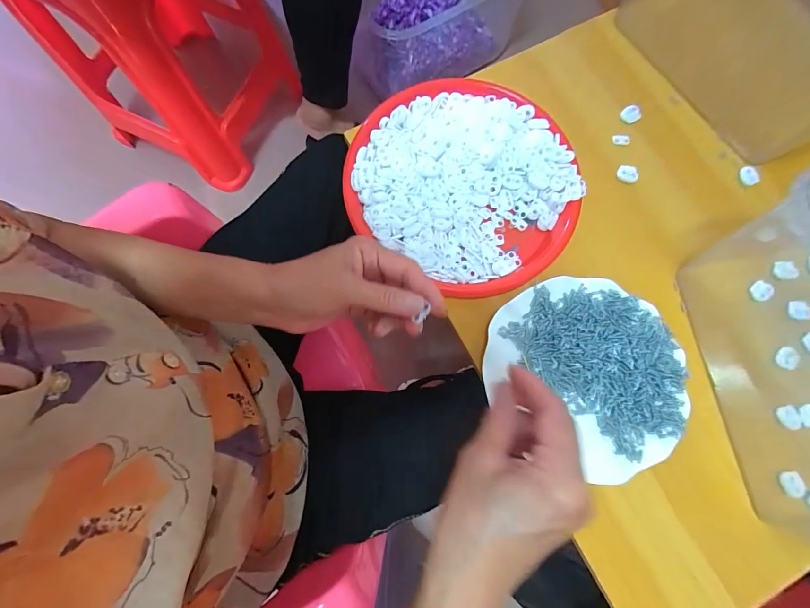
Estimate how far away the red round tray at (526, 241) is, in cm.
37.2
